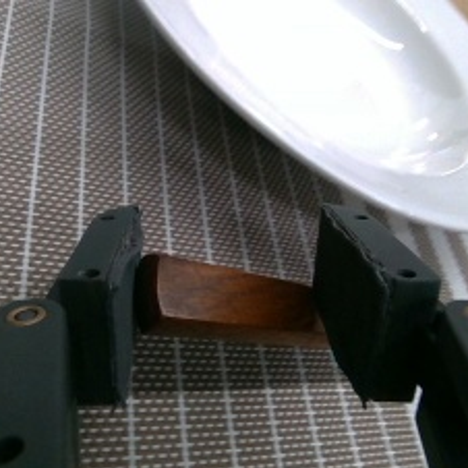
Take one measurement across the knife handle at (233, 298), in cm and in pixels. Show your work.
Real size ≈ 1.6 cm
Edge pixels: (229, 339), (236, 269)
Size in pixels = √((236 − 229)² + (339 − 269)²) = 70 px
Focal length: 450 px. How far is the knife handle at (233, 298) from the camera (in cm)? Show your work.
Depth = focal length × real size / size in pixels = 450 × 1.6 / 70 = 10.3 cm
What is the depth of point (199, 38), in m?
0.13
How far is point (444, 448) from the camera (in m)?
0.07
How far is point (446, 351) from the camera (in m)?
0.07
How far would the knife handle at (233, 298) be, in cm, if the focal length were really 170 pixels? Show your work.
Depth = focal length × real size / size in pixels = 170 × 1.6 / 70 = 3.9 cm
